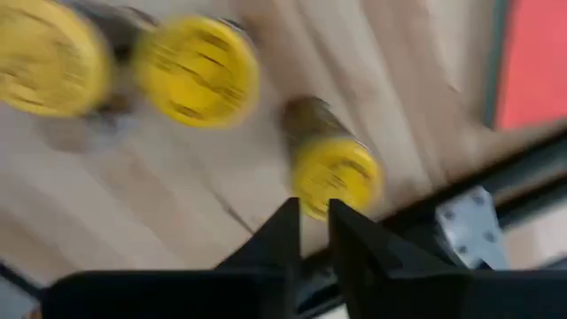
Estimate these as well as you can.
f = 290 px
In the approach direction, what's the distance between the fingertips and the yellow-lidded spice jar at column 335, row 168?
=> Roughly 4.3 centimeters ahead of the tips.
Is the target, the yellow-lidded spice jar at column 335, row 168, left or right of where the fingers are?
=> Going by the photo, right.
